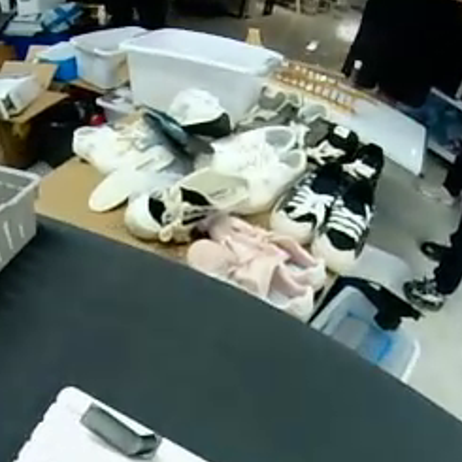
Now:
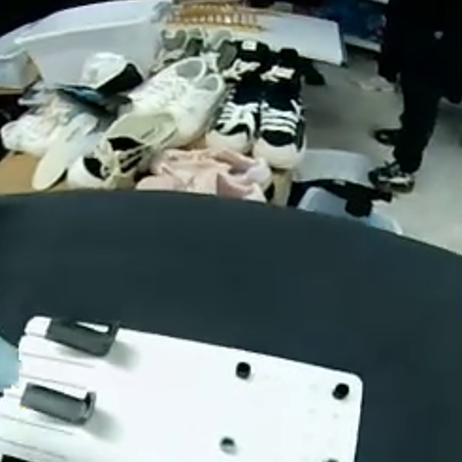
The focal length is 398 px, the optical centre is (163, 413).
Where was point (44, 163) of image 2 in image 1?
[107, 182]
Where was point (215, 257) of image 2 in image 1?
[264, 382]
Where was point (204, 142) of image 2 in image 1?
[269, 219]
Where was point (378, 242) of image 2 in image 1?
[413, 406]
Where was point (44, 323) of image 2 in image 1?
[82, 403]
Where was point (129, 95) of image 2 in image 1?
[212, 144]
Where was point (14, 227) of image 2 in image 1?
[67, 263]
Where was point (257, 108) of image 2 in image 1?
[331, 202]
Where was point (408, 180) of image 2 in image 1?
[439, 300]
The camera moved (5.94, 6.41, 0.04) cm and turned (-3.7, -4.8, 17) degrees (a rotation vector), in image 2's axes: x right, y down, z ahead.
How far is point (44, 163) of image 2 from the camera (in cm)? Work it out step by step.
Same point in image 1: (107, 182)
Lens distortion: too large to triangulate
Depth by eye: about 75.1 cm
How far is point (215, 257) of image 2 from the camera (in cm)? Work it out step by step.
Same point in image 1: (264, 382)
Lens distortion: too large to triangulate
Depth by eye: about 35.5 cm
